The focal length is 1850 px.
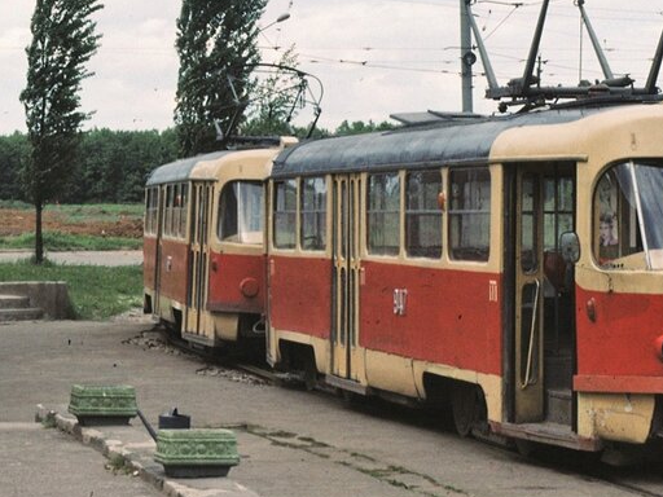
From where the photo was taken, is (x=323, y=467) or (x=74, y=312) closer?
(x=323, y=467)

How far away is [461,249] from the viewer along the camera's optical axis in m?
16.2

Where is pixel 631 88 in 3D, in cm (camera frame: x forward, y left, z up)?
(1610, -260, 139)

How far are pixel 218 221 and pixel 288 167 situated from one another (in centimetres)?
302

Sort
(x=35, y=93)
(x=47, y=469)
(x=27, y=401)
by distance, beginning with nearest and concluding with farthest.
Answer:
(x=47, y=469) → (x=27, y=401) → (x=35, y=93)

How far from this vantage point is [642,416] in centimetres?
1373

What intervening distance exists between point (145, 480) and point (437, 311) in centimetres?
496

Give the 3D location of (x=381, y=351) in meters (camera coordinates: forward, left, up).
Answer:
(18.26, -0.49, -1.02)

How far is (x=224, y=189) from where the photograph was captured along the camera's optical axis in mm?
24567

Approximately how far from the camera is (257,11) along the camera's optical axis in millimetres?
51361

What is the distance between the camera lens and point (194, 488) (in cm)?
1150

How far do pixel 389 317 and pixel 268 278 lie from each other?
468cm

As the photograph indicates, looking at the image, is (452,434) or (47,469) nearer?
(47,469)

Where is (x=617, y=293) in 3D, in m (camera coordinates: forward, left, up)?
(13.85, -2.13, -0.33)

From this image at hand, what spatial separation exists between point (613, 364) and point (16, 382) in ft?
32.3

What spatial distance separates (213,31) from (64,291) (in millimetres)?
17345

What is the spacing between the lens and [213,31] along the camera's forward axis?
167ft

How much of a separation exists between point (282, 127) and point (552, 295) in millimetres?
33405

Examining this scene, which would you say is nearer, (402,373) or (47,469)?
(47,469)

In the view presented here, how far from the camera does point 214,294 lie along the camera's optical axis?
80.7ft

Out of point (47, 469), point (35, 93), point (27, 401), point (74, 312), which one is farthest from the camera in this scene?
point (35, 93)

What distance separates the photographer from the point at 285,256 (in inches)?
856

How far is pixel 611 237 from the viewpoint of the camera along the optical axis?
14055mm
